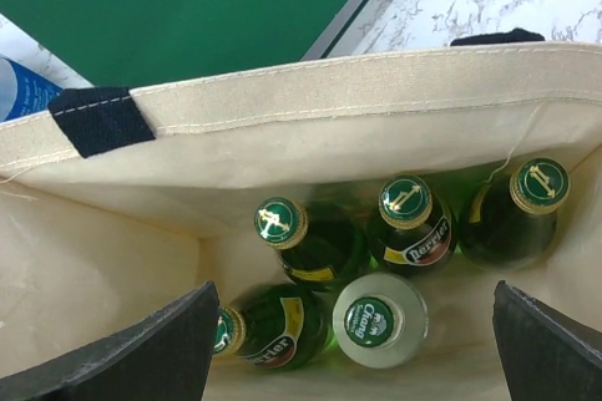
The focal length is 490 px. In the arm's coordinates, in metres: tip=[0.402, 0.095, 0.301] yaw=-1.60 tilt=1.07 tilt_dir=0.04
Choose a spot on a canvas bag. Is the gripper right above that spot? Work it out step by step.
Canvas bag: pixel (81, 245)
Where the gripper would land: (382, 312)
Offset right in the image ≈ -0.175 m
Offset up in the image ≈ 0.039 m
Image right, in the arm's axes = (cos(yaw), sin(yaw)) = (cos(-1.60), sin(-1.60)) = (-0.029, -1.000)
Image up, in the arm's axes = (-sin(yaw), cos(yaw)) = (1.000, -0.029)
Move = offset right · image right + offset up · image up = -0.175 · (-0.029, -1.000) + 0.039 · (1.000, -0.029) = (0.044, 0.174) m
Target = tip + move = (0.402, 0.095) + (0.044, 0.174) = (0.446, 0.269) m
Length of the move = √(0.044² + 0.174²) = 0.179 m
Lined up (within 0.02 m)? 0.179 ≥ 0.02, so no
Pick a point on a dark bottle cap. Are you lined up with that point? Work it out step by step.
Dark bottle cap: pixel (539, 183)
Where the gripper would land: (382, 312)
Offset right in the image ≈ 0.082 m
Offset up in the image ≈ 0.063 m
Image right, in the arm's axes = (cos(yaw), sin(yaw)) = (cos(-1.60), sin(-1.60)) = (-0.029, -1.000)
Image up, in the arm's axes = (-sin(yaw), cos(yaw)) = (1.000, -0.029)
Move = offset right · image right + offset up · image up = 0.082 · (-0.029, -1.000) + 0.063 · (1.000, -0.029) = (0.061, -0.084) m
Target = tip + move = (0.402, 0.095) + (0.061, -0.084) = (0.463, 0.011) m
Length of the move = √(0.061² + (-0.084)²) = 0.104 m
Lined up (within 0.02 m)? 0.104 ≥ 0.02, so no
